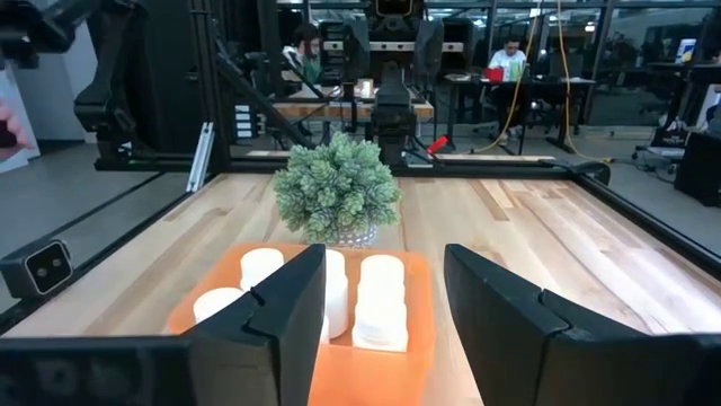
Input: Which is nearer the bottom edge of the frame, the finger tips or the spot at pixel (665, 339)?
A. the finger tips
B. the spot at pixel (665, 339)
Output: B
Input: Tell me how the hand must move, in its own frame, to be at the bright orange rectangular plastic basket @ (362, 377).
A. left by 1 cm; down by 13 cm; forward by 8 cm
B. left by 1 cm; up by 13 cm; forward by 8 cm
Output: A
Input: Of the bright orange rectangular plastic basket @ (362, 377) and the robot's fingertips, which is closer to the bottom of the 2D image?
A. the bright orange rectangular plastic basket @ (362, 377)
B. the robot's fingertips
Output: A
